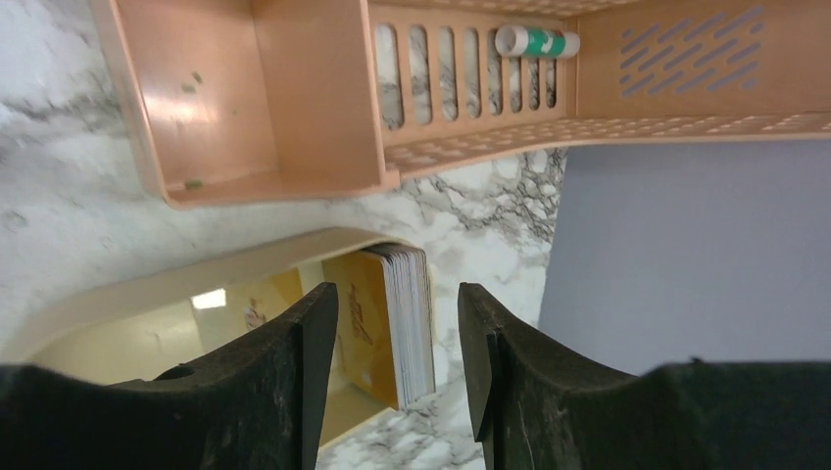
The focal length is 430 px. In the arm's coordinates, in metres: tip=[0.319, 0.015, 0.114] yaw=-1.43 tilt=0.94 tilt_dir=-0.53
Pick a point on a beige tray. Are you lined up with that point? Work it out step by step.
Beige tray: pixel (246, 80)
Going straight down, the gripper lands at: (314, 257)
Offset right in the picture ≈ -0.013 m
Offset up in the picture ≈ 0.081 m
Picture right, in the arm's axes = (cos(yaw), sin(yaw)) = (cos(-1.43), sin(-1.43)) = (0.140, -0.990)
Picture up, in the arm's axes = (-sin(yaw), cos(yaw)) = (0.990, 0.140)
Move = offset right * picture right + offset up * picture up = -0.013 * (0.140, -0.990) + 0.081 * (0.990, 0.140) = (0.078, 0.024) m
Target = tip + move = (0.319, 0.015) + (0.078, 0.024) = (0.397, 0.039) m
Length of the move = sqrt(0.078^2 + 0.024^2) = 0.082 m
Lined up (within 0.02 m)? 0.082 >= 0.02, so no
